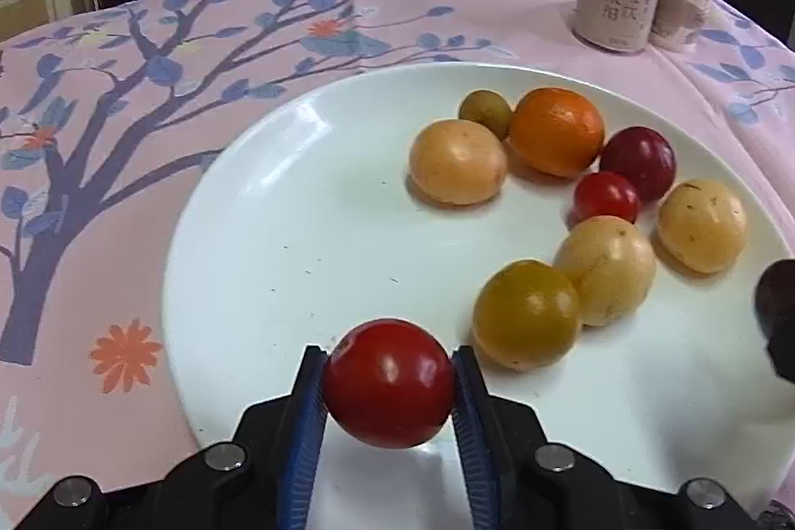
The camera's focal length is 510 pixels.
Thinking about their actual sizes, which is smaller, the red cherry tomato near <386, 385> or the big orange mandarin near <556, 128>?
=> red cherry tomato
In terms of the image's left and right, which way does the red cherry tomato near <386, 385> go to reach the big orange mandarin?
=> right
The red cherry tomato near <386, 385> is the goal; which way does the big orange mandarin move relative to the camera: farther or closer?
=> closer
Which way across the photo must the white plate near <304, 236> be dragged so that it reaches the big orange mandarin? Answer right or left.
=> right
